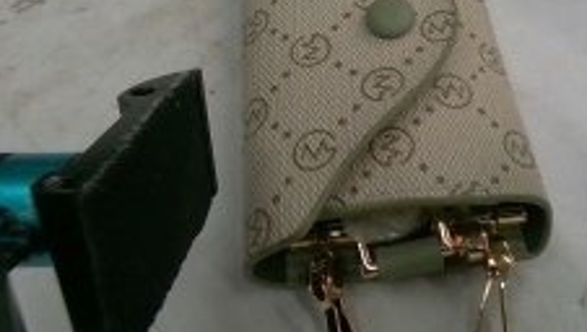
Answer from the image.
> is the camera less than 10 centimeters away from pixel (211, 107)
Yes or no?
No
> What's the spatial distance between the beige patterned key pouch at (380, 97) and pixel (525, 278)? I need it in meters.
Approximately 0.051 meters.
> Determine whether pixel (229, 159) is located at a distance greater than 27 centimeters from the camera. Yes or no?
No
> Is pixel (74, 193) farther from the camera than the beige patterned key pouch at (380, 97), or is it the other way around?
My answer is the beige patterned key pouch at (380, 97).
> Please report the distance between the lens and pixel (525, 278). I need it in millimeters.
115 millimeters, roughly.
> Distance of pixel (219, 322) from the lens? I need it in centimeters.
About 11.7 centimeters from the camera.
